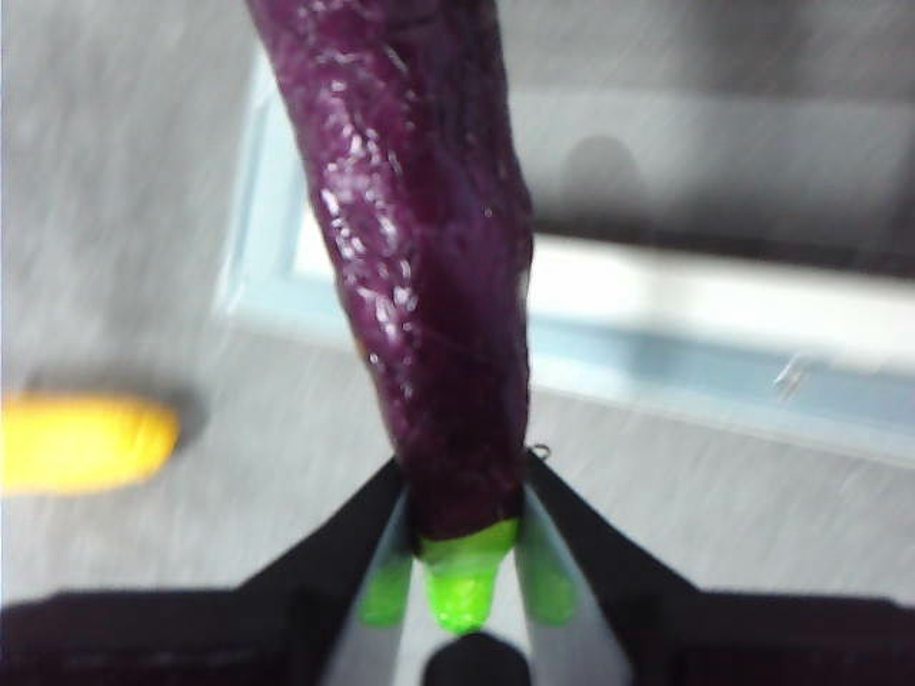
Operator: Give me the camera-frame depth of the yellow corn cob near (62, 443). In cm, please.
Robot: Close to 29.2 centimetres.
